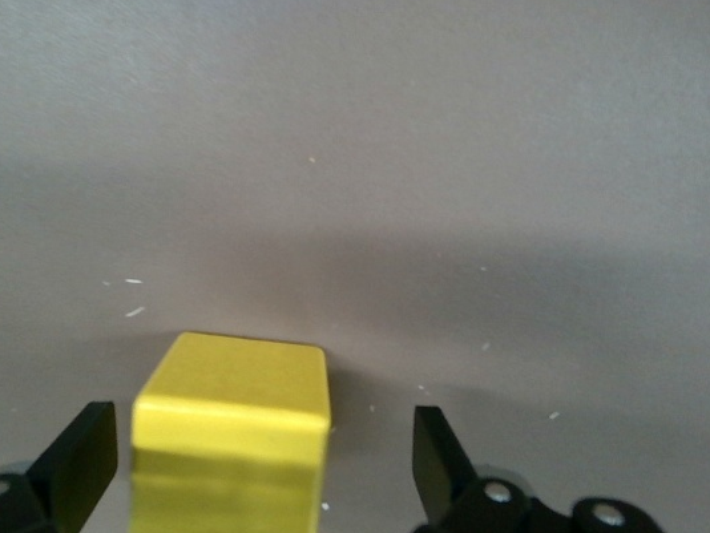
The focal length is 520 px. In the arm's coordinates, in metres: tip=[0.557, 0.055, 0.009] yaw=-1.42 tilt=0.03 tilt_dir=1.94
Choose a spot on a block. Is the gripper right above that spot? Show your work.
Block: pixel (232, 427)
Where the gripper would land: (269, 419)
Gap right in the picture ~ -0.007 m
Gap up in the picture ~ 0.014 m
Picture right, in the arm's axes = (cos(yaw), sin(yaw)) = (cos(-1.42), sin(-1.42)) = (0.150, -0.989)
Picture up, in the arm's axes = (-sin(yaw), cos(yaw)) = (0.989, 0.150)
Move = gap right * picture right + gap up * picture up = -0.007 * (0.150, -0.989) + 0.014 * (0.989, 0.150) = (0.013, 0.009) m
New position = tip + move = (0.557, 0.055) + (0.013, 0.009) = (0.570, 0.064) m
Length of the move = sqrt(0.013**2 + 0.009**2) = 0.016 m
Lined up (within 0.02 m)? 0.016 < 0.02, so yes
